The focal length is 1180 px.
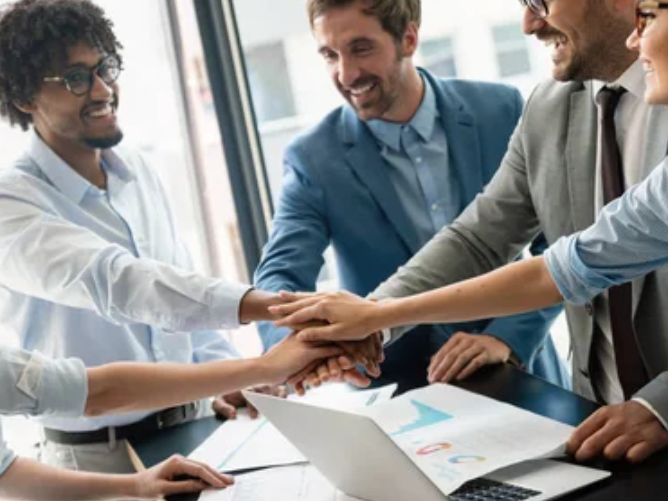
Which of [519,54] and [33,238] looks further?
[519,54]

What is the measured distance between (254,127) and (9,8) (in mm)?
1106

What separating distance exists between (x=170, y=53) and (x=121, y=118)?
0.27m

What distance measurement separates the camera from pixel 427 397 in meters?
2.22

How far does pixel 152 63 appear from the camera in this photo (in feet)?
12.8

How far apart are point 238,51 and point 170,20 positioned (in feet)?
0.90

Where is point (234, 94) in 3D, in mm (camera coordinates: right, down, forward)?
(-323, -508, 3836)

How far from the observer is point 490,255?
2.64m

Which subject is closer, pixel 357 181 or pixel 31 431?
pixel 357 181

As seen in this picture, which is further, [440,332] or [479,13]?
[479,13]

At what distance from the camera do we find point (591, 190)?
7.70ft

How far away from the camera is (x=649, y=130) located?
85.7 inches

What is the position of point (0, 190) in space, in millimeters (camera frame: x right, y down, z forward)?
(-758, -137, 2664)

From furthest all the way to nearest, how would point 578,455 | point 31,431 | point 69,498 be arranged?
point 31,431
point 69,498
point 578,455

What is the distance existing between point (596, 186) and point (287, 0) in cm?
183

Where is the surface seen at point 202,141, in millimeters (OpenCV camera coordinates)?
(-446, -369, 3989)

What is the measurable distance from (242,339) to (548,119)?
197cm

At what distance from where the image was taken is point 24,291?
265cm

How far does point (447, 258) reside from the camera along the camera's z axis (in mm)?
2614

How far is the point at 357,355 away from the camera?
95.4 inches

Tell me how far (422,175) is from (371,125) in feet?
0.59

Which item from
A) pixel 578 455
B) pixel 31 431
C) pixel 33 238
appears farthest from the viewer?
pixel 31 431

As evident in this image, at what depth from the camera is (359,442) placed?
161 cm
